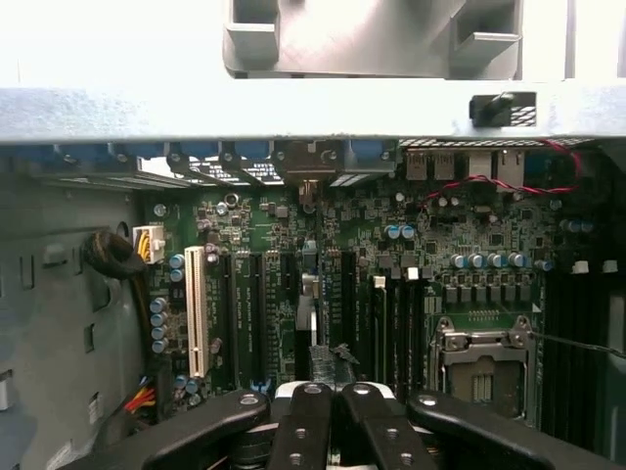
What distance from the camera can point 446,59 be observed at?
0.272 meters

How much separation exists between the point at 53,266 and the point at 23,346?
0.037 metres

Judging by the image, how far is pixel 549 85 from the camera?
111mm

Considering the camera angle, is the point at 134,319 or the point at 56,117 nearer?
the point at 56,117

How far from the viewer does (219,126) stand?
0.356ft

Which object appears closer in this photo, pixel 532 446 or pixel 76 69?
pixel 532 446

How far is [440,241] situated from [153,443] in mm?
224

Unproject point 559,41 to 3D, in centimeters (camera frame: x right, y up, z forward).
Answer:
(18.1, 14.5, 27.8)

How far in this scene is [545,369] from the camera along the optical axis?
0.273 metres

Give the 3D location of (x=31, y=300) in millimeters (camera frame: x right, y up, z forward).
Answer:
(-118, -26, 161)

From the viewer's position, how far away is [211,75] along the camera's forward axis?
26.9 cm

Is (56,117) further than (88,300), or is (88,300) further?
(88,300)

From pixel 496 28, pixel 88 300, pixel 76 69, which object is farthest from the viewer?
pixel 76 69

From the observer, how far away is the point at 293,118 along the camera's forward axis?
0.109 metres

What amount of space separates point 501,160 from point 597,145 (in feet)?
0.166

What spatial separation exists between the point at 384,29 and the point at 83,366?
0.282 metres

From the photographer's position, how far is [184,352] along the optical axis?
264 mm

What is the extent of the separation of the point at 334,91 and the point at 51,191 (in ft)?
0.466

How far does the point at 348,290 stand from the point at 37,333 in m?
0.174

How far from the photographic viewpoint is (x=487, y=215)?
0.864ft

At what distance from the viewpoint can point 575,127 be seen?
0.112 m

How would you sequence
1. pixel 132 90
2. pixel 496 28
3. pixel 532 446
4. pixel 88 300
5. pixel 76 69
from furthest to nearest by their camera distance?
pixel 76 69
pixel 496 28
pixel 88 300
pixel 132 90
pixel 532 446

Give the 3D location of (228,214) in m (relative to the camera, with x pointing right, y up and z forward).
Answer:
(-0.057, 0.017, 0.260)
